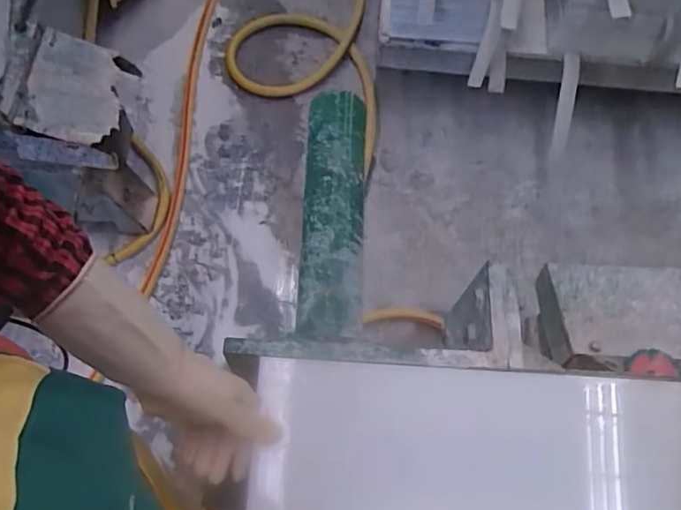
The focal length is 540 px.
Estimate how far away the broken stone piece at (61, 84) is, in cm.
116.4
